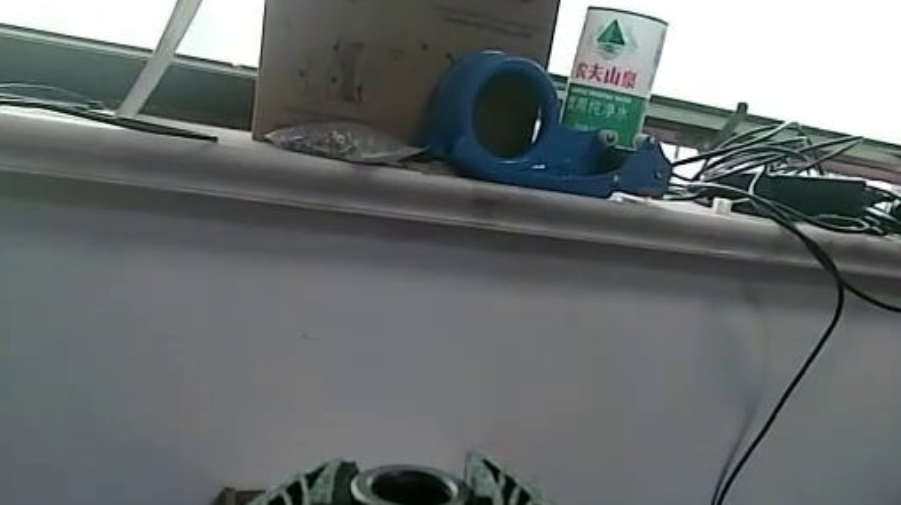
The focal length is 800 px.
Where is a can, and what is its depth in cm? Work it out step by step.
Location: (623, 41)
Endpoints: (573, 64), (652, 84)
Size in pixels = √((652 − 573)² + (84 − 64)²) = 81 px
True size ≈ 5.6 cm
Depth = focal length × true size ÷ size in pixels = 800 × 5.6 ÷ 81 = 55.3 cm
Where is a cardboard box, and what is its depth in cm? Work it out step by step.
Location: (371, 15)
Endpoints: (263, 36), (552, 36)
Size in pixels = 552 − 263 = 289 px
True size ≈ 17.7 cm
Depth = focal length × true size ÷ size in pixels = 800 × 17.7 ÷ 289 = 49.0 cm
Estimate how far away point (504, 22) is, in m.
0.494
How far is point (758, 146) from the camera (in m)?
1.054
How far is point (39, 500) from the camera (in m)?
0.493
